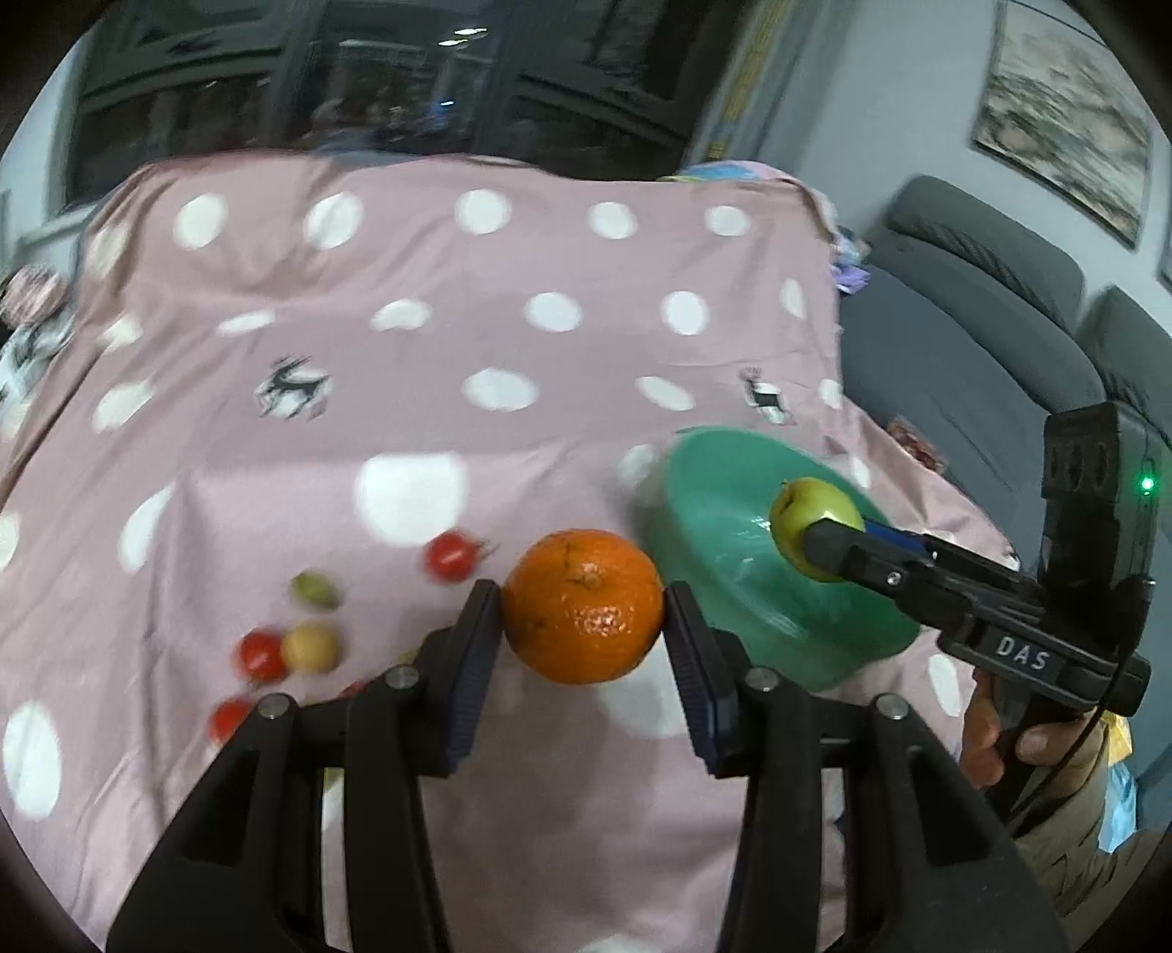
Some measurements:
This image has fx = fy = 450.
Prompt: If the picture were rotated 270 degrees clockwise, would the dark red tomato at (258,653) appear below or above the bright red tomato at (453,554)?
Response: below

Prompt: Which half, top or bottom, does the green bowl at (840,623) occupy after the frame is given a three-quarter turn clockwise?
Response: top

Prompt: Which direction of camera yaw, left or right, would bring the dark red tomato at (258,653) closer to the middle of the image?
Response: left

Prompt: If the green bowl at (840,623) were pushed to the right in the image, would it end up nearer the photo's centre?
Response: no

